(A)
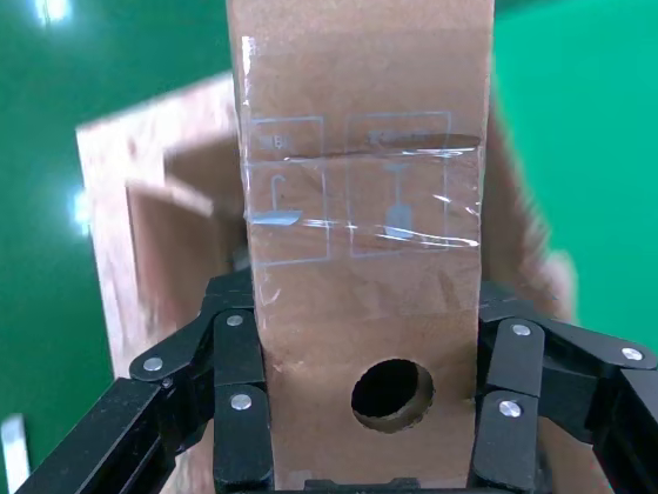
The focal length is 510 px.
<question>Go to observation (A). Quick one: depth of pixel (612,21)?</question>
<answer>54.9 centimetres.</answer>
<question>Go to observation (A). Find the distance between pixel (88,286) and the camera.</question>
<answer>58.4 centimetres.</answer>
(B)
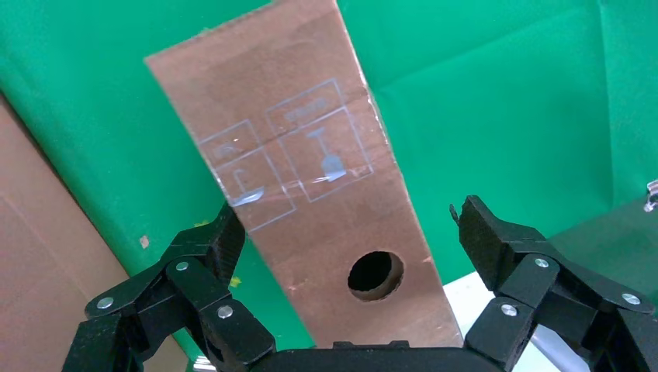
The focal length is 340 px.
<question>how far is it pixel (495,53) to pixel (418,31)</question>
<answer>9.1 centimetres.</answer>
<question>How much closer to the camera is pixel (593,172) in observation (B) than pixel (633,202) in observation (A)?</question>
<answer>10.6 centimetres.</answer>
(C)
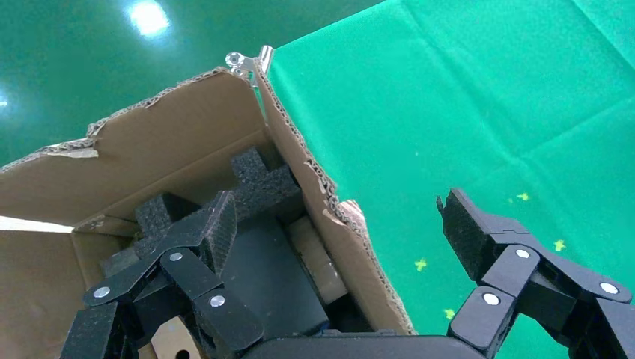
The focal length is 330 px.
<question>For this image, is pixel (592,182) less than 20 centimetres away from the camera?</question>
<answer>No.</answer>
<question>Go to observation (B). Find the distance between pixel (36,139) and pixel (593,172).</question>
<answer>62.0 centimetres.</answer>
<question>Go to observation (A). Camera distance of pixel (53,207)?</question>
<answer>59.4 centimetres.</answer>
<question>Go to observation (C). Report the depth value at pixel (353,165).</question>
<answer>48.5 centimetres.</answer>
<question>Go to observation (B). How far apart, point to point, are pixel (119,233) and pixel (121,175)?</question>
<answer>6.1 centimetres.</answer>
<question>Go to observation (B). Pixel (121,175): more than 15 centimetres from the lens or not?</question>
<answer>Yes.</answer>
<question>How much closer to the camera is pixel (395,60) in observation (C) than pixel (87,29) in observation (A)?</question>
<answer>8.4 centimetres.</answer>
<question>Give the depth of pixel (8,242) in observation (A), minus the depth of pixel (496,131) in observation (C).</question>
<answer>9.0 centimetres.</answer>
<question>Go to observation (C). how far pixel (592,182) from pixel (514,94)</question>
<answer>17.7 centimetres.</answer>
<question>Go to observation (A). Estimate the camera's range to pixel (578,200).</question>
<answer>54.8 centimetres.</answer>
